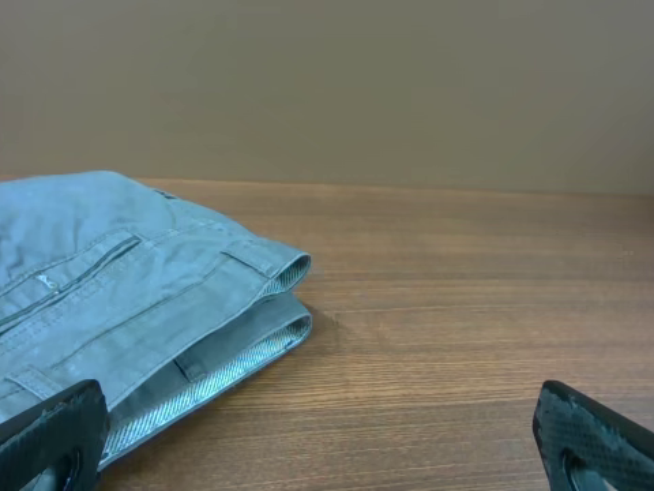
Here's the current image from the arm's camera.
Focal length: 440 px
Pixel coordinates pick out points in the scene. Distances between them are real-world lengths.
### How far is pixel (87, 348) away from pixel (341, 396)? No need to be exact.
170 mm

### How far is pixel (438, 152) away from pixel (438, 438)? No need to be exact.
430 mm

### How far is pixel (552, 336) away from pixel (296, 96)? No need to be exact.
400 mm

### What's the camera depth reading for pixel (438, 152)? No need to be exact.
627 mm

